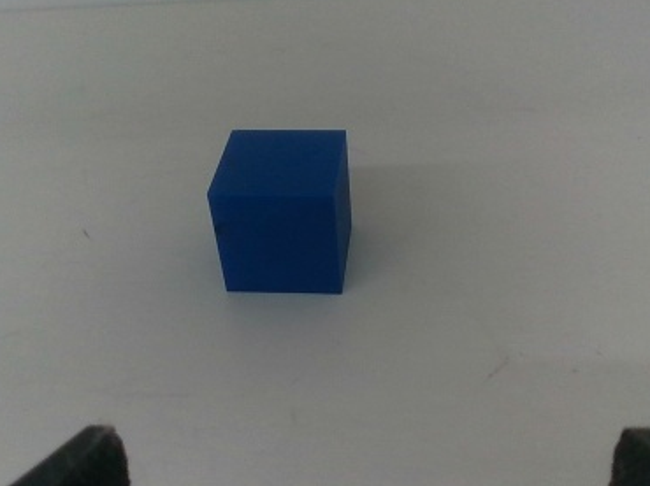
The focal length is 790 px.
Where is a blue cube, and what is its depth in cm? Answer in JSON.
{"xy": [280, 200], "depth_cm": 30.6}
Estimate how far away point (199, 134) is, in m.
0.451
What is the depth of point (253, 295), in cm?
33.7
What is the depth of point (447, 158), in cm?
41.2
